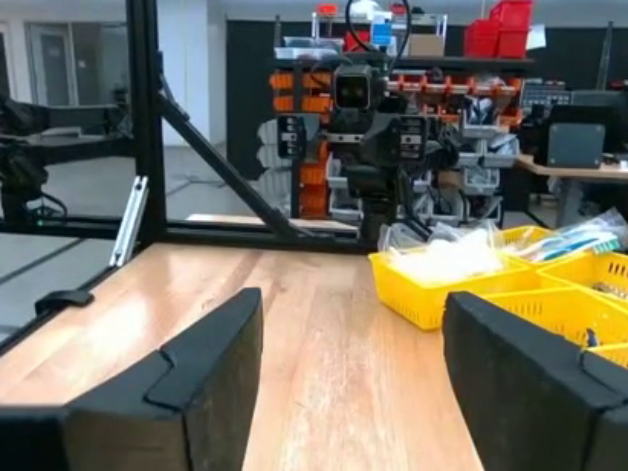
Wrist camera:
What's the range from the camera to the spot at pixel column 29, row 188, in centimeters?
That's 81.5 centimeters.

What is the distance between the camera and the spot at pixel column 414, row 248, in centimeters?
Approximately 60.9 centimeters.

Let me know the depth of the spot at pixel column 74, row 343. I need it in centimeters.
About 46.6 centimeters from the camera.

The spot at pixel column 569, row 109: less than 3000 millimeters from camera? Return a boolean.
true

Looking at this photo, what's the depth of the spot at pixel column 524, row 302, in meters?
About 0.499 meters.

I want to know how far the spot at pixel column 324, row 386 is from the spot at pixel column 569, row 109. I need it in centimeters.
roughly 202.4 centimeters

